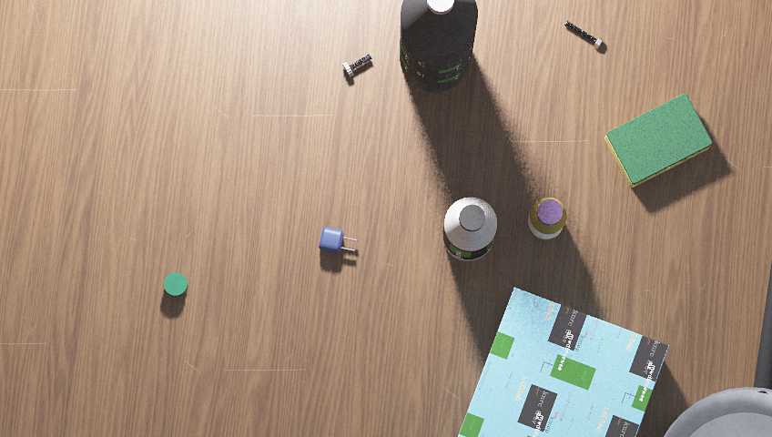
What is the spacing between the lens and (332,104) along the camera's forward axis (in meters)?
3.198

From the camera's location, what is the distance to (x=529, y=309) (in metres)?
3.061

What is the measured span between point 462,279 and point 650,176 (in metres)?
0.259

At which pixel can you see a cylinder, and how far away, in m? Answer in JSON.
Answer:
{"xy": [176, 285], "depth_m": 3.144}

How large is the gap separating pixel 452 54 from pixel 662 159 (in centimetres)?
32.3

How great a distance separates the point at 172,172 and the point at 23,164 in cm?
18.2

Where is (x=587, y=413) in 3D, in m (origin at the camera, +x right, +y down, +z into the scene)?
(0.234, 0.227, 3.043)

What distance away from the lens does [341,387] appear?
10.325 ft

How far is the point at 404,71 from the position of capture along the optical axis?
10.449ft

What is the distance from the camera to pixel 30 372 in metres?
3.149

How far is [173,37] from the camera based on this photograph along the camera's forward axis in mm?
3210

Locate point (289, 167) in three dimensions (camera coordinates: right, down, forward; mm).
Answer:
(-118, -63, 3186)

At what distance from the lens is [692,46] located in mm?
3209

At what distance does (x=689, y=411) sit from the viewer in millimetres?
3099

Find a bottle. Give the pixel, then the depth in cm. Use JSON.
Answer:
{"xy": [469, 228], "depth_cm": 302.1}

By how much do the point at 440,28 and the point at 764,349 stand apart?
0.559 metres
